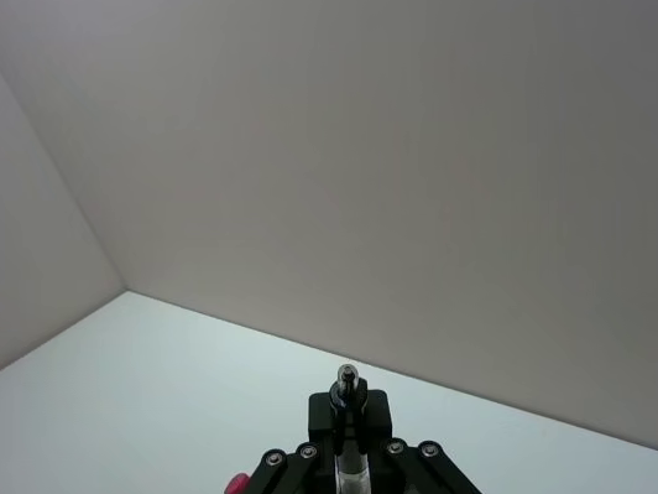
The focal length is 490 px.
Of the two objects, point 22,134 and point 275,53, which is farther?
point 22,134

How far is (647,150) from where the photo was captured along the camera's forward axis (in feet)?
0.81

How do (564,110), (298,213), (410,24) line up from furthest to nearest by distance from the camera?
(298,213)
(410,24)
(564,110)

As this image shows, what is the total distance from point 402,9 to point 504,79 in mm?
75

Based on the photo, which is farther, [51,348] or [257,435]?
[51,348]

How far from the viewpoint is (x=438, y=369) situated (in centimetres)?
45.9

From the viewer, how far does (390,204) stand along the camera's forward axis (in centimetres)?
38.7

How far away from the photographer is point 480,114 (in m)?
0.30

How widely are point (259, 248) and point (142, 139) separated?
0.644 ft

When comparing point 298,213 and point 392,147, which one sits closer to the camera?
point 392,147

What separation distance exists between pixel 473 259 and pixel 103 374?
1.889 feet

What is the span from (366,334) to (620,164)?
1.003ft

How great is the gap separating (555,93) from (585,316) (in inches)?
5.98

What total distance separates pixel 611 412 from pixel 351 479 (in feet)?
0.92

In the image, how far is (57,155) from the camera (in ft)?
2.60

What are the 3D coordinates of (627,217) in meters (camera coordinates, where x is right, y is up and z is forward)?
(0.168, 0.017, 0.270)

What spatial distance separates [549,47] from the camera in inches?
9.93

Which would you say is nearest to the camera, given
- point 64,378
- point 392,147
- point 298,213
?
point 392,147

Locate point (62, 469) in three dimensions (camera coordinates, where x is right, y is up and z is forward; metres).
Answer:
(-0.313, -0.262, 0.564)

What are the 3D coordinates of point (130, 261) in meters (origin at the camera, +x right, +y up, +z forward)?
(-0.344, -0.026, 0.848)

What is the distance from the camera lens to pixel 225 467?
48.3cm

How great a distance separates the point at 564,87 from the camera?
0.844 feet

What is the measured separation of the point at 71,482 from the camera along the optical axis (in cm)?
54.2
